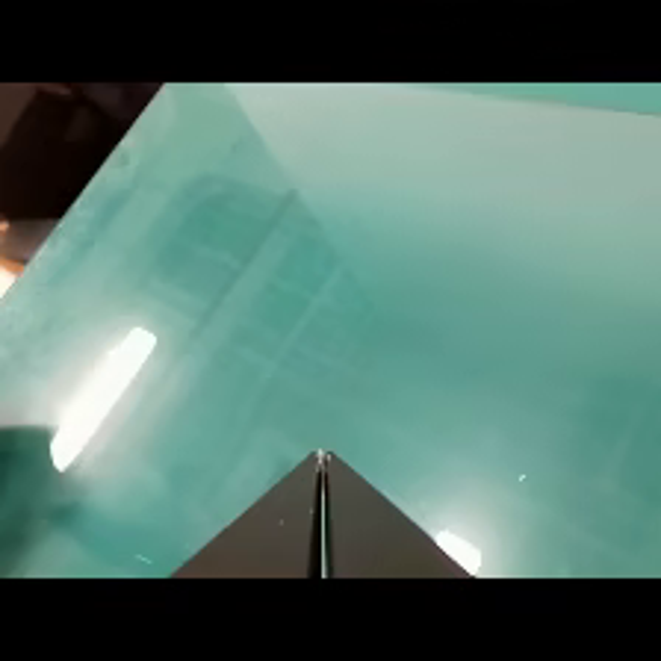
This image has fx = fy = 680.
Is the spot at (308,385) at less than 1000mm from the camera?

yes

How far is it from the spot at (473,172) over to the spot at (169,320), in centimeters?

31.3cm

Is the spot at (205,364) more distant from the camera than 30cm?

yes

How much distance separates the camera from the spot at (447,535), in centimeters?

45.7cm

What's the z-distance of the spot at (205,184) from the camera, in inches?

28.8in

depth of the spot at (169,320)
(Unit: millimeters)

666mm

